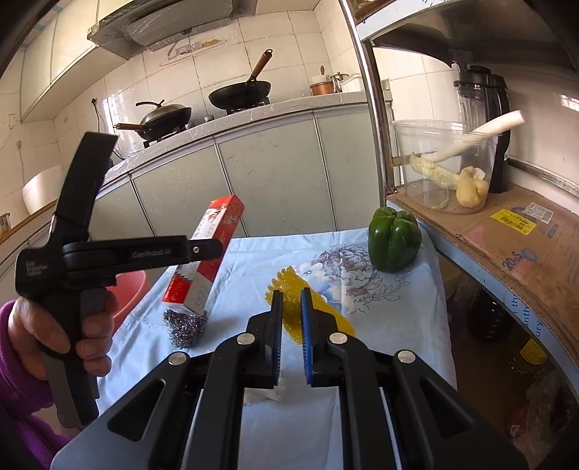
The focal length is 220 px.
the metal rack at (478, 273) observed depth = 23.4 cm
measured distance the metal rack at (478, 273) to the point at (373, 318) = 17.9 cm
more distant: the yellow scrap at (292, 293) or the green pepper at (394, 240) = the green pepper
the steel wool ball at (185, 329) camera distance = 25.5 cm
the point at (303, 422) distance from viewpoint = 15.6 cm
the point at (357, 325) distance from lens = 24.5 cm
